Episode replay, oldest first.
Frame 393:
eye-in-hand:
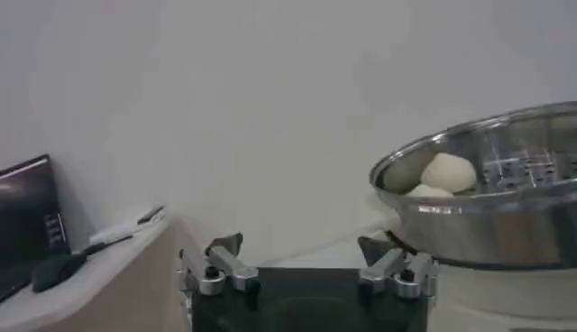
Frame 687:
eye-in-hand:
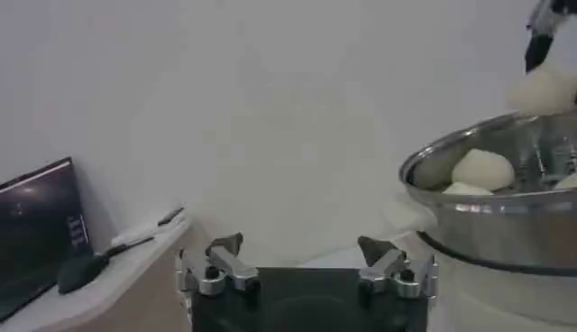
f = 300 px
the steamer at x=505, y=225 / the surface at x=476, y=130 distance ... 262 millimeters.
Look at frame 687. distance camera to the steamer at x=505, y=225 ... 244 millimeters.
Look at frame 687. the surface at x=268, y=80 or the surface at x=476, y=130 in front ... The surface at x=476, y=130.
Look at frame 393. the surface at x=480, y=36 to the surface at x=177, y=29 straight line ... 642 millimeters.
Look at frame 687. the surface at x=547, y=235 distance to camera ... 228 millimeters.
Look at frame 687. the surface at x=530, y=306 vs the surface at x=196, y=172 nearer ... The surface at x=530, y=306.
